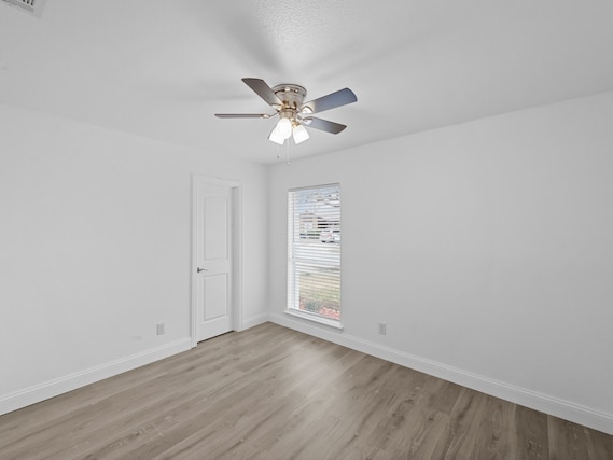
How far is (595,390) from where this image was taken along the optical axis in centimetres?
219

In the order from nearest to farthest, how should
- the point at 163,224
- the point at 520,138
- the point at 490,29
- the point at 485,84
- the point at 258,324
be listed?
the point at 490,29 → the point at 485,84 → the point at 520,138 → the point at 163,224 → the point at 258,324

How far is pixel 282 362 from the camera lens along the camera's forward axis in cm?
319

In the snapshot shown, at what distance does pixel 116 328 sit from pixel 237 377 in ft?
4.47

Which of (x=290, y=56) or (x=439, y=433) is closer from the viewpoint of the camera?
(x=290, y=56)

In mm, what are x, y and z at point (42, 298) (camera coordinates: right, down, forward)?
(-2342, 611, 2472)

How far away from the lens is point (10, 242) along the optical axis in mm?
2309

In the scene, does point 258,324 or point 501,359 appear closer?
point 501,359

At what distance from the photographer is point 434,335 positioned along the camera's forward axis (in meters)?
2.96

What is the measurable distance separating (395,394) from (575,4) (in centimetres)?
286

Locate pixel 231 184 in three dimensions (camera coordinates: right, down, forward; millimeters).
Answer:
(-1084, -647, 4051)

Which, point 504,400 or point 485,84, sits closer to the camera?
point 485,84

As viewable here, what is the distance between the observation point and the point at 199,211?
12.3 ft

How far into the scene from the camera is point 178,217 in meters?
3.46

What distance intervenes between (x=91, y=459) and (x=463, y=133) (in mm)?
3917

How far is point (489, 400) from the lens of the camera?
2.54 m

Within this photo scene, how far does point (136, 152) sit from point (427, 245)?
129 inches

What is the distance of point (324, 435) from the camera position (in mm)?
2077

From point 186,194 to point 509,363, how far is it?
379 centimetres

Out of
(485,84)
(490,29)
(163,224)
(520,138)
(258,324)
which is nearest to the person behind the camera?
(490,29)

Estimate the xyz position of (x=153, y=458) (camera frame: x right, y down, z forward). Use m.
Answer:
(-1.00, 1.50, 1.84)

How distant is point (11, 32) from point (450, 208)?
3.40 meters

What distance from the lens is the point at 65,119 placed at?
2578mm
